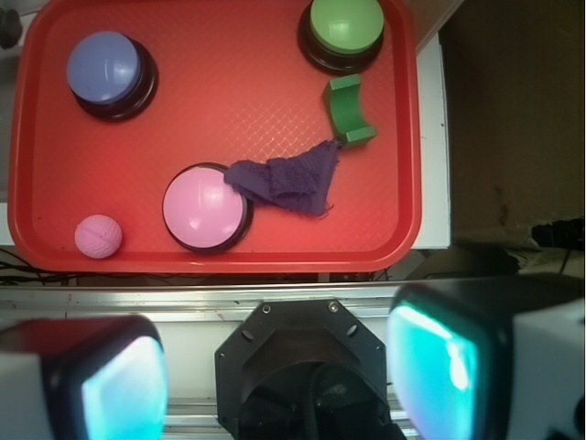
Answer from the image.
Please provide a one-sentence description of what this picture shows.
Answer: A robot's gripper is positioned near a red tray that holds three round, domed buttons, a purple cloth, a green block and a pink ball.
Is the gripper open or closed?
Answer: It is open.
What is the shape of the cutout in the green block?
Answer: A curved arch.
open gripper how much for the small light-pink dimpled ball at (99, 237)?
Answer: 0.041 m
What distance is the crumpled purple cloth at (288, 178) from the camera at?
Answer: 0.267 m
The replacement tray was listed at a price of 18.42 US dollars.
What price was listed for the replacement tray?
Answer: 18.42 US dollars
